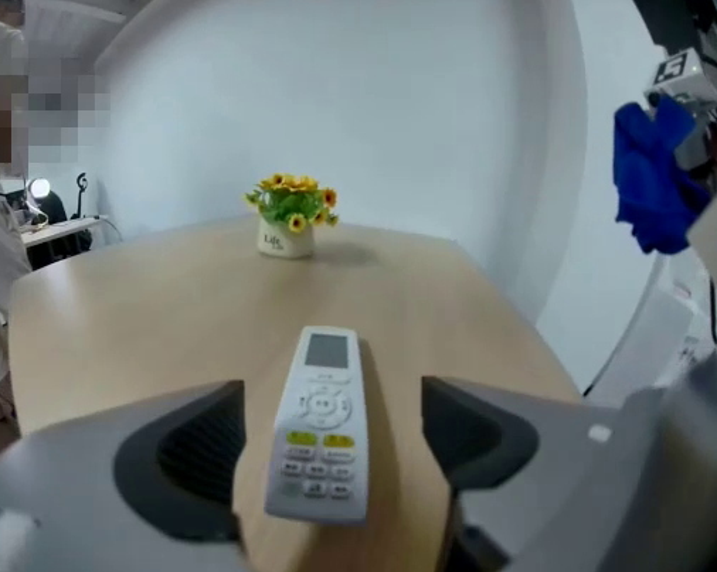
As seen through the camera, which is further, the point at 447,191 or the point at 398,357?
the point at 447,191

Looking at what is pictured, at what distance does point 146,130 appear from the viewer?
0.823 metres

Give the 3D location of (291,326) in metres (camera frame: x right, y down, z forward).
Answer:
(-0.068, 0.042, 0.208)

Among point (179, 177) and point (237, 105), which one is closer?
point (237, 105)

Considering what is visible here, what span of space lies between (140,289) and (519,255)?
3.796ft

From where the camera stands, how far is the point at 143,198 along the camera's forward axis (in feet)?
3.450

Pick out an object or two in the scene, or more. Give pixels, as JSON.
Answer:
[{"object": "remote control", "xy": [318, 424]}]

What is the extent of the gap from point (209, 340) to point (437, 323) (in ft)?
0.811

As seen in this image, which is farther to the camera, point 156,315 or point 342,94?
point 342,94

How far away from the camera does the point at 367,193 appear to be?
2.761 ft

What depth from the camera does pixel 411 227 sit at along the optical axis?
2.832ft

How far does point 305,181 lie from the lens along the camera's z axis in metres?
0.364

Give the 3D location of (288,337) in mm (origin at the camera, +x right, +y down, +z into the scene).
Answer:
(-65, 50, 192)

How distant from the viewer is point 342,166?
81.2 centimetres

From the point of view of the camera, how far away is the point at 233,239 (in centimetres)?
47.3

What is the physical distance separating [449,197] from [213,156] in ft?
3.893

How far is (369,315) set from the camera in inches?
9.93

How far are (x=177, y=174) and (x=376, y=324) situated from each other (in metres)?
1.515
